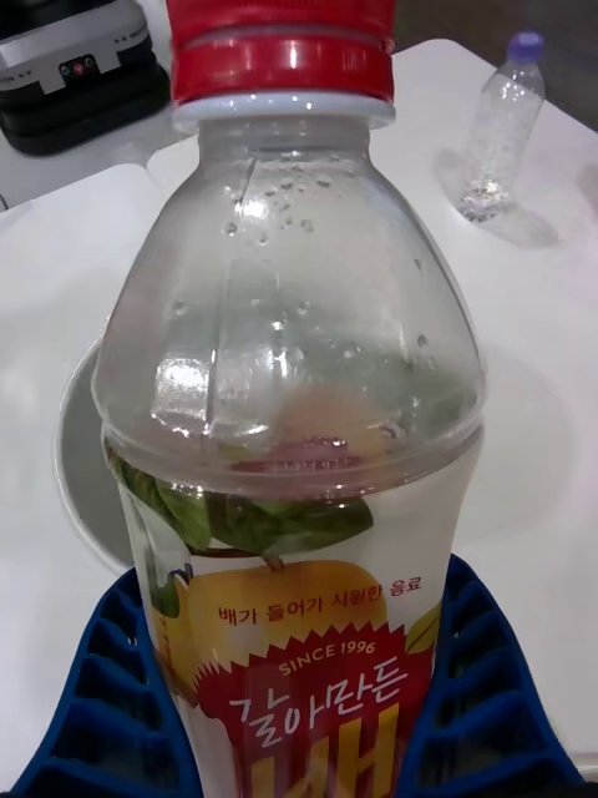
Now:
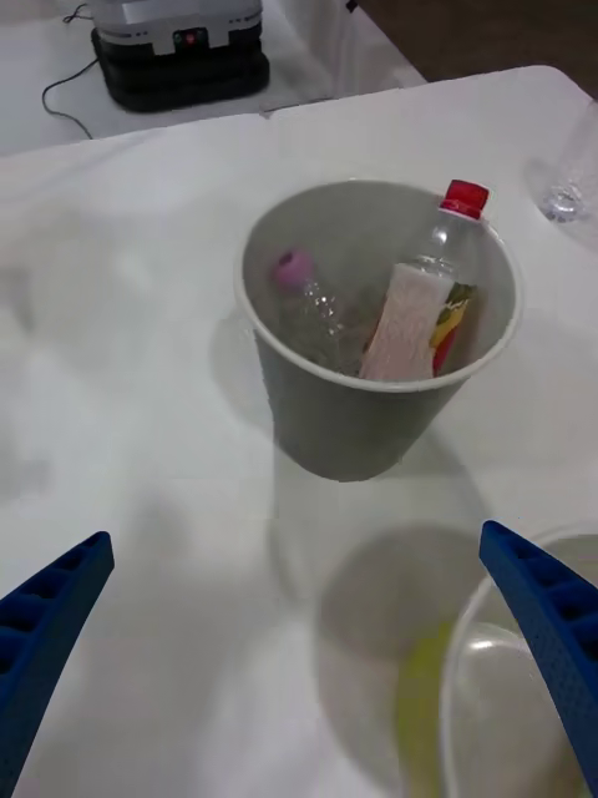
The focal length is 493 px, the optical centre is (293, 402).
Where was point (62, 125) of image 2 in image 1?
out of view
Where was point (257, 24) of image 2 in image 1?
[145, 38]
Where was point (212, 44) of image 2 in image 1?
[102, 69]
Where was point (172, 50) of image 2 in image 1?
[62, 84]
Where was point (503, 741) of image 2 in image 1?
out of view
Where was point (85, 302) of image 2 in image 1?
out of view
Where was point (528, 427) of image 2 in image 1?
[484, 481]
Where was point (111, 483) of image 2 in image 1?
[20, 660]
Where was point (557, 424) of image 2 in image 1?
[515, 471]
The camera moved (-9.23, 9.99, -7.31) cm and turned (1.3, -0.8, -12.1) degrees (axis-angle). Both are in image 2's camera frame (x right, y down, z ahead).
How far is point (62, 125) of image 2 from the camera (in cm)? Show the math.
Match in image 1: out of view, so can't triangulate
Depth: about 202.3 cm
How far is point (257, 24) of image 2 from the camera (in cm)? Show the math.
Match in image 1: (145, 38)
Lens distortion: too large to triangulate
Depth: about 194.9 cm
